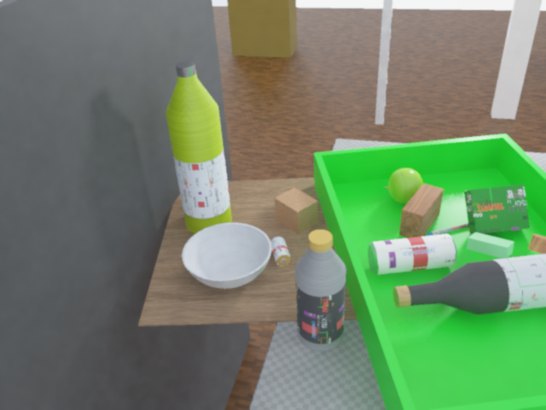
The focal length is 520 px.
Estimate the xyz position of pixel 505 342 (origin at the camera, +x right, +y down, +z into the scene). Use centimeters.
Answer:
(32.6, 19.3, 73.1)

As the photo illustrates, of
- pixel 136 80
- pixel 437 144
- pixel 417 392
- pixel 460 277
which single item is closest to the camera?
pixel 417 392

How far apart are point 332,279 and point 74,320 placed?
387 mm

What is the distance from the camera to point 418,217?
89.2 cm

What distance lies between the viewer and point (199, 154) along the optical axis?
2.865ft

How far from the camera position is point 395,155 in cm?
106.2

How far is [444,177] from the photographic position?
108.6cm

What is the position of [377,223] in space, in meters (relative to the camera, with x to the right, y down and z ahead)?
(0.194, 0.034, 0.970)

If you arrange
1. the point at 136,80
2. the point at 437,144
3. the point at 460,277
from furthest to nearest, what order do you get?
the point at 437,144 → the point at 136,80 → the point at 460,277

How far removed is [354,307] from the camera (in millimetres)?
797

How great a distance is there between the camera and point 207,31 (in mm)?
1148

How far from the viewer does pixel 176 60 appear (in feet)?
3.311

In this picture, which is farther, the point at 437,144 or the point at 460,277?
the point at 437,144

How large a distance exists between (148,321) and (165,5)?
55.8cm

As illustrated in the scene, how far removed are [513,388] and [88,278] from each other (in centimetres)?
61.3

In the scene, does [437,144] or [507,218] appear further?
[437,144]

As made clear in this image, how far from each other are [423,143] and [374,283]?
1.183ft

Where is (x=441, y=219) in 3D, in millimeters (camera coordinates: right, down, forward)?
(312, 28, 968)

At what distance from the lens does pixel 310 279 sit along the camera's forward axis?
671 millimetres

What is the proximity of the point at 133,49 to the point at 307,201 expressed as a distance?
39.5 centimetres

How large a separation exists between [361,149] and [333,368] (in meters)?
0.483

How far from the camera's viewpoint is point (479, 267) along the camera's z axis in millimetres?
749
